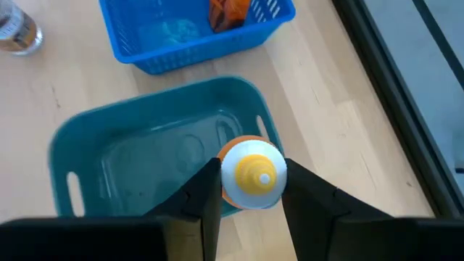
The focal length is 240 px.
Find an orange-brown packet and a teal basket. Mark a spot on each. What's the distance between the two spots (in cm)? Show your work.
Orange-brown packet: pixel (231, 11), depth: about 20.6 cm
Teal basket: pixel (80, 156), depth: about 18.1 cm
Difference in the image plane: about 17.1 cm
Depth difference = 20.6 - 18.1 = 2.5 cm
Total distance = sqrt(difference in the image plane^2 + depth difference^2) = sqrt(17.1^2 + 2.5^2) = 17.3 cm
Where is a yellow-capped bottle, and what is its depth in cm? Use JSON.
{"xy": [253, 172], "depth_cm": 8.7}
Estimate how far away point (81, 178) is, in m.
0.179
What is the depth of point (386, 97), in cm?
25.0
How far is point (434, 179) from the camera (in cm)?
23.1
